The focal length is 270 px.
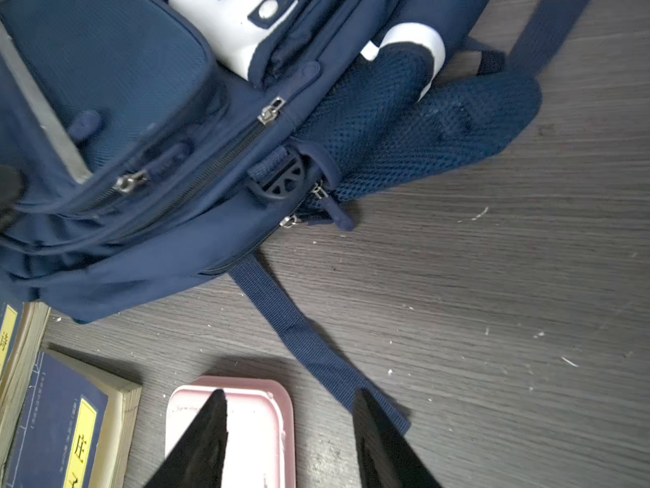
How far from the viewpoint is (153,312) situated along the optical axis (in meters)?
0.230

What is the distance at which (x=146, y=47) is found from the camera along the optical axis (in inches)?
6.69

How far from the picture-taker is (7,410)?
0.233 meters

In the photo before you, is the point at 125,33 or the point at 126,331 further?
the point at 126,331

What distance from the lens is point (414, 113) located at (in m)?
0.174

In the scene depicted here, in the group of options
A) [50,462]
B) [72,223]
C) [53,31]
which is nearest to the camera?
[72,223]

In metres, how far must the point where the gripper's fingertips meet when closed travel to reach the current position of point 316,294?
0.109

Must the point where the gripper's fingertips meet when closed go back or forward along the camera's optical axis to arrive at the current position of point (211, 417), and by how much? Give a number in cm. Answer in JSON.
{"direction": "back", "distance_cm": 2.0}

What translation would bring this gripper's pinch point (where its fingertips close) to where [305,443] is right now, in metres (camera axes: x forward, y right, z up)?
(0.094, -0.002, -0.077)

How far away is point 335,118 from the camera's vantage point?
16.0 cm

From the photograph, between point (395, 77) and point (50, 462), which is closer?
point (395, 77)

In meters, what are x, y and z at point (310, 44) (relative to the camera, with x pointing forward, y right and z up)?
(0.175, -0.011, 0.119)

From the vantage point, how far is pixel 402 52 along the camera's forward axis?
0.532ft

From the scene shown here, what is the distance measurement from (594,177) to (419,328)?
0.128 metres

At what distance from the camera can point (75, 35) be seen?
183 millimetres

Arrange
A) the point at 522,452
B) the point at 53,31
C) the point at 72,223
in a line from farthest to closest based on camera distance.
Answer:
1. the point at 53,31
2. the point at 522,452
3. the point at 72,223

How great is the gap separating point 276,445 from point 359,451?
0.331 feet

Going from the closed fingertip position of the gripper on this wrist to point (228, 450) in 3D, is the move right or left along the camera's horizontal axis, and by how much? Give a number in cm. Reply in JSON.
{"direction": "left", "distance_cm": 5.1}

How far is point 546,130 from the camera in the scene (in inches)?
7.31

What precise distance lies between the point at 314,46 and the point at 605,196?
0.188 m

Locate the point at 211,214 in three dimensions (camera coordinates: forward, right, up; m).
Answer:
(0.158, -0.069, 0.017)

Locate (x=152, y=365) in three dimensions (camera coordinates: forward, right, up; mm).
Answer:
(223, -152, -99)

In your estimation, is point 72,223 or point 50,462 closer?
point 72,223

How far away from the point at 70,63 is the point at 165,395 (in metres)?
0.249

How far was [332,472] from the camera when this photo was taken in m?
0.181

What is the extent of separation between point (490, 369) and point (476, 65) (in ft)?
0.602

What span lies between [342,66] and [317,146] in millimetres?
55
